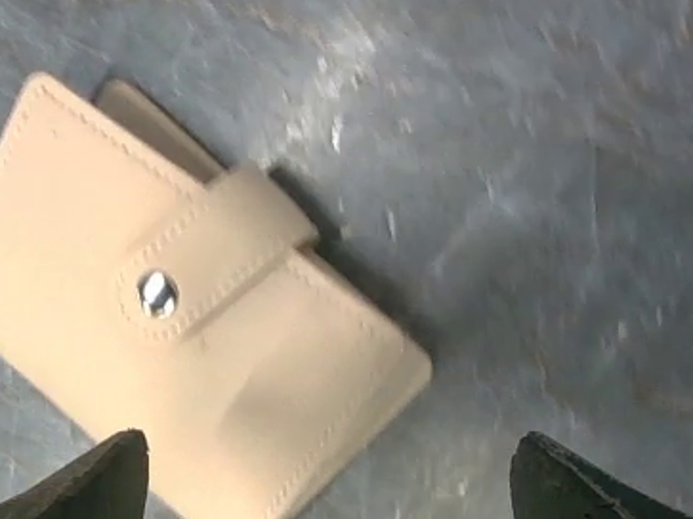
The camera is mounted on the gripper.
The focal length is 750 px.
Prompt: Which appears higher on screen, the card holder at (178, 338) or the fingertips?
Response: The card holder at (178, 338).

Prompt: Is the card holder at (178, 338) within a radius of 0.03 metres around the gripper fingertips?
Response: No.

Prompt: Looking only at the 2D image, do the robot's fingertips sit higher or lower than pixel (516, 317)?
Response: Lower.

